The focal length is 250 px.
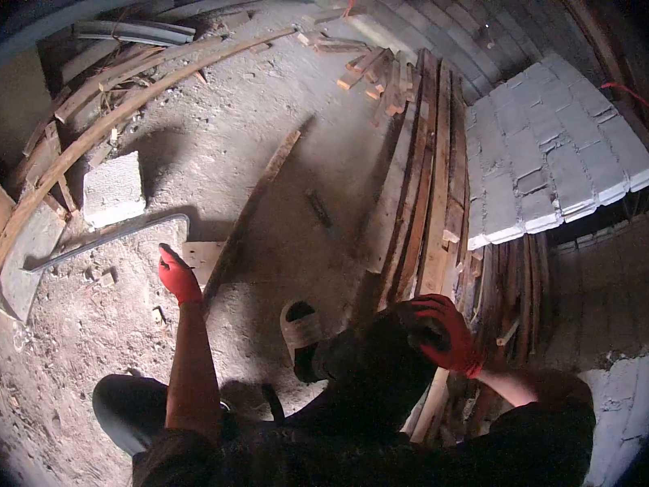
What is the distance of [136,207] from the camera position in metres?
0.55

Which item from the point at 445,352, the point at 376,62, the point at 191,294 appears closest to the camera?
the point at 445,352

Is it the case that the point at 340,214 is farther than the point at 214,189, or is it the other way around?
the point at 340,214

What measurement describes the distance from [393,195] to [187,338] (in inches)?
35.36

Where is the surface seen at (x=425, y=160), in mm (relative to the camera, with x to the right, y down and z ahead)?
(501, -406, 1106)

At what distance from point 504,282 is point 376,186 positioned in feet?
3.21

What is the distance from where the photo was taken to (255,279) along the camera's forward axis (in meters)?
0.72

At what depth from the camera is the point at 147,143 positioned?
626 mm

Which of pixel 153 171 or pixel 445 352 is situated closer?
pixel 445 352

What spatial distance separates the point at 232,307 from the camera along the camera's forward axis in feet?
2.18

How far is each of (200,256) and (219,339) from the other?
241mm

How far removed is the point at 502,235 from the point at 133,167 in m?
1.46

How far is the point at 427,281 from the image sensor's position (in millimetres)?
823

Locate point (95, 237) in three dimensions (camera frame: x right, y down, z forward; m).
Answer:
(-0.646, -0.017, 0.481)

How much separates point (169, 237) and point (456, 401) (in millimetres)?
1422

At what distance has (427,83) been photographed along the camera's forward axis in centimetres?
144.4

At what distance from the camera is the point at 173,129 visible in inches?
26.91

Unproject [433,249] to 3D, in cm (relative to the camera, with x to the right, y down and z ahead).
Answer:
(41.8, 2.4, 89.1)

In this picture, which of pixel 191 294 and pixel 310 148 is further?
pixel 310 148

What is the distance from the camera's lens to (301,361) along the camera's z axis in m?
0.69

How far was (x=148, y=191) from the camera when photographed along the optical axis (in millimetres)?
608

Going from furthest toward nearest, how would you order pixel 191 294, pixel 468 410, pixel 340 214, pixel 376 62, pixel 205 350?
pixel 376 62, pixel 468 410, pixel 340 214, pixel 191 294, pixel 205 350

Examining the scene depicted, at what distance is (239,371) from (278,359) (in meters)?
0.13
